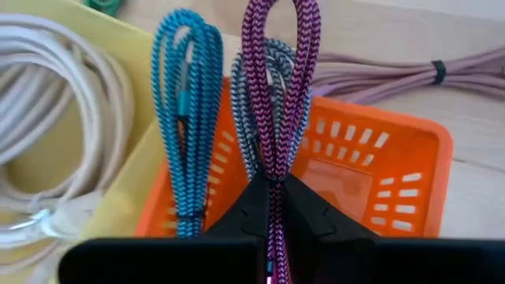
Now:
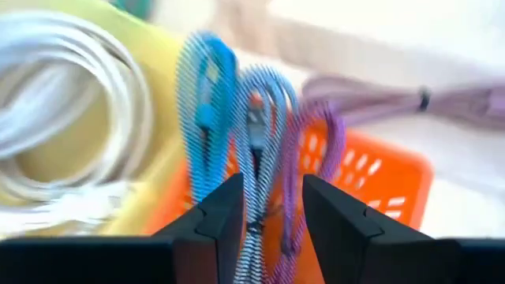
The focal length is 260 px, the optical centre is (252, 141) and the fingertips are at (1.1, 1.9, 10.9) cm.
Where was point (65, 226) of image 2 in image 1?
[44, 243]
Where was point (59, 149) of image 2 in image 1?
[44, 159]
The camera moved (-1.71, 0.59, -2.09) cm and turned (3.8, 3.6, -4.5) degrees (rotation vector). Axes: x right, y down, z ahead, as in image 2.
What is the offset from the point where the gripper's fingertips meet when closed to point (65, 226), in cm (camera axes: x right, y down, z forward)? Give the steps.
Same point in image 1: (44, 243)
Lens distortion: small
Corrected for the turn = (44, 243) rotated by (-3.8, -3.6, 4.5) degrees = (0, 251)
Shift in x = 0 - 65 = -65 px
Pixels from centre = 0 - 252 = -252 px
Depth = (focal length × move right - pixels from centre × move ahead) / shift = (260 × (-1.71) - (-252) × (-2.09)) / (-65) = (-444.6 - 526.68) / (-65) = -971.28 / (-65) = 14.9 cm
Right of the camera ≈ -10.9 cm
Down from the camera ≈ 5.0 cm
From the fingertips = (right, down, depth) - fingertips = (-10.9, 5.0, 14.9) - (1.1, 1.9, 10.9) = (-12.0, 3.1, 4.0) cm
Is that point where the fingertips would close? no
